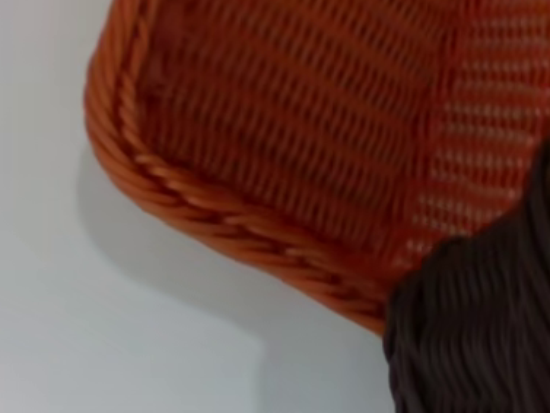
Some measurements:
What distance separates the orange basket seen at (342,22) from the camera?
392 millimetres

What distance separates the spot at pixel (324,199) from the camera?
385 millimetres

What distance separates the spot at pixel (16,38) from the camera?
338 millimetres

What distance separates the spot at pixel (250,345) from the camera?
379 millimetres

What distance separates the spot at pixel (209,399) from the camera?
370 millimetres

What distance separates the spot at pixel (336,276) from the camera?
299 millimetres

